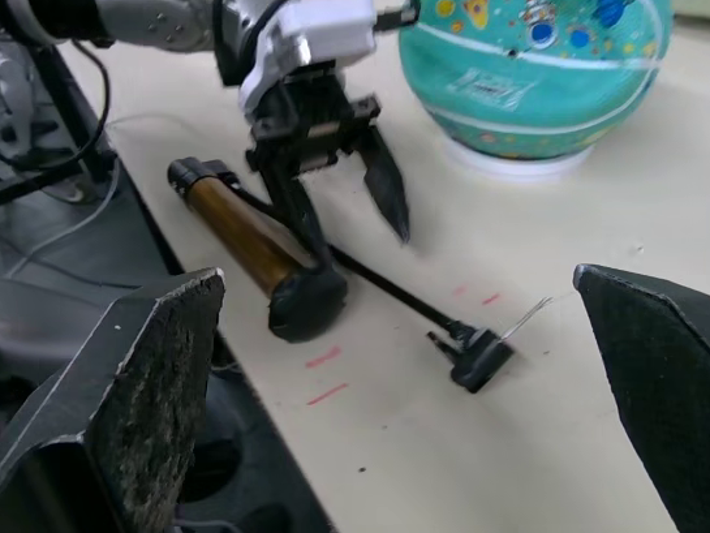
<question>whats closer to the camera the spot at (289,392) or the ball at (534,31)</question>
<answer>spot at (289,392)</answer>
<question>How far do you reckon the fitting at (477,360) is from the ball at (534,31), in cm? Round it. Number only.</question>
<answer>22</answer>
<question>camera to the fitting at (477,360) distance pls
Use cm. Round it. Number only.</question>
<answer>24</answer>
<question>How far apart, point to point, are the spot at (508,116) and the spot at (119,518), in cm? Round it. Number only.</question>
<answer>31</answer>
<question>Range to the spot at (387,325), in cm? Round it. Number only.</question>
<answer>28</answer>
<question>How far off is the spot at (302,160) from whoever took this picture, in cm? Round it. Number only.</question>
<answer>29</answer>
<question>What's the camera's distance to the spot at (508,116), in cm? Round it. Number only.</question>
<answer>31</answer>
